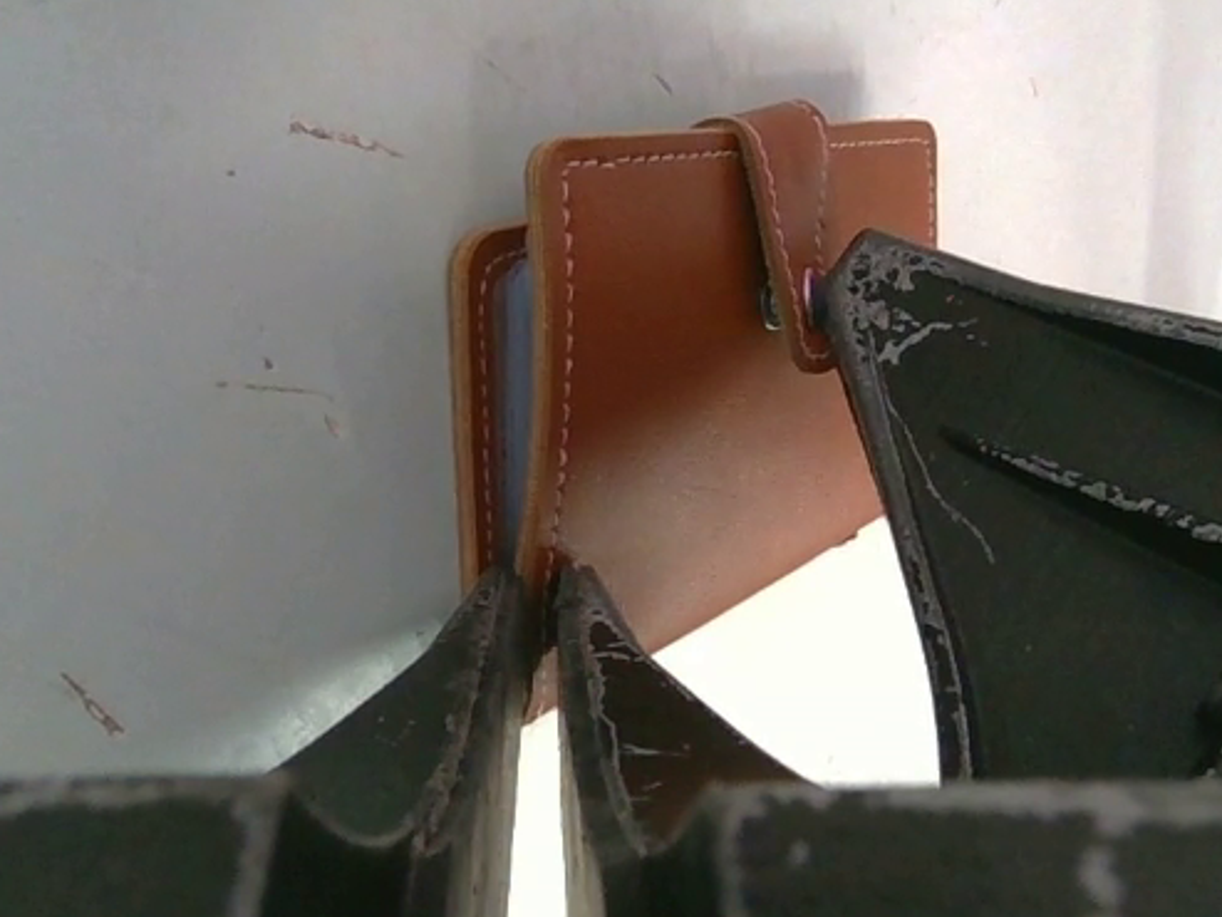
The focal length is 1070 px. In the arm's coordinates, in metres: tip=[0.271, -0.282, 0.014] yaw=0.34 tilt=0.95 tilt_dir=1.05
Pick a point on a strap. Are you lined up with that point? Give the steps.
Strap: at (782, 132)
Where the gripper would land if lowered straight down: (494, 569)
Gap right in the picture ≈ 0.040 m
Gap up in the picture ≈ 0.060 m
Picture right, in the arm's axes = (cos(yaw), sin(yaw)) = (cos(0.34), sin(0.34)) = (0.943, 0.333)
Picture up, in the arm's axes = (-sin(yaw), cos(yaw)) = (-0.333, 0.943)
Move = gap right × picture right + gap up × picture up = 0.040 × (0.943, 0.333) + 0.060 × (-0.333, 0.943) = (0.018, 0.070) m
Goal = tip + move = (0.271, -0.282) + (0.018, 0.070) = (0.289, -0.212) m
Distance to move = √(0.018² + 0.070²) = 0.072 m
Lined up (within 0.02 m)? 0.072 ≥ 0.02, so no
